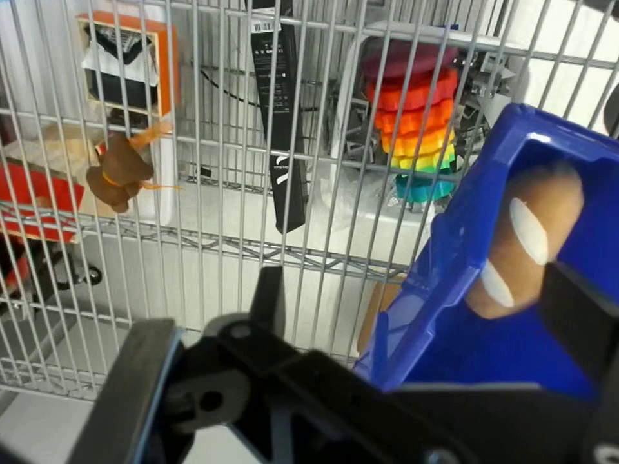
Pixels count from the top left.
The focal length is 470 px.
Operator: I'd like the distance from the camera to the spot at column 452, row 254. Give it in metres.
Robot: 0.292 m
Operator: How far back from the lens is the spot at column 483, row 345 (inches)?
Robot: 18.0 in
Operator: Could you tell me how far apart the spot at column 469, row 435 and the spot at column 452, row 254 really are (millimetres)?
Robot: 220 mm
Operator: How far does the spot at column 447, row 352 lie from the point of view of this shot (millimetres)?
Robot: 477 mm
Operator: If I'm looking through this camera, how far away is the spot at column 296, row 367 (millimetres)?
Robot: 94 mm
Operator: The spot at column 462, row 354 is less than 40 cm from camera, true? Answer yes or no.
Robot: no
